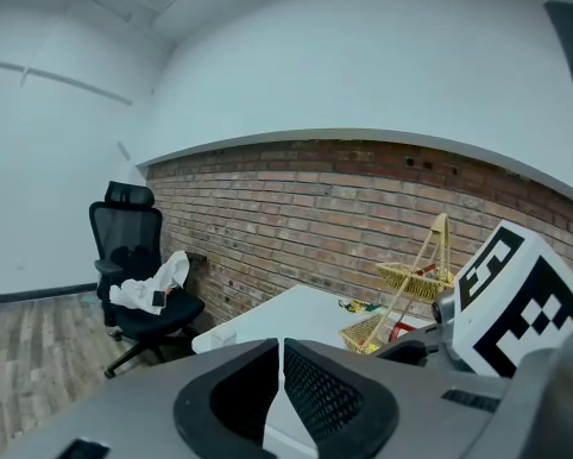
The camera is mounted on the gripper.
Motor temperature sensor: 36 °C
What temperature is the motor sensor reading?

36 °C

Compute the depth of the surface at (190, 238) in camera coordinates. Tell me briefly.

The depth of the surface at (190, 238) is 1.182 m.

distance camera the surface at (205, 138)
Use a full sentence.

The distance from the camera to the surface at (205, 138) is 0.979 m.

Is the brick wall near (300, 206) nearer to the camera than the surface at (394, 357), or the other way round? Use a full sentence.

Looking at the surface at (394, 357) and the brick wall near (300, 206), the camera sits closer to the surface at (394, 357).

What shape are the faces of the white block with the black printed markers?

The faces of the white block look square.

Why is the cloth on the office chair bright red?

The cloth on the chair is actually white, not red.

Please tell me the depth of the surface at (268, 211) as seen from the camera. Use a full sentence.

The distance from the camera to the surface at (268, 211) is 0.915 m.

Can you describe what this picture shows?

A gripper's view of a room with a brick wall, a black office chair with a cloth on it, a white table holding yellow woven baskets, and a white block with black printed markers.

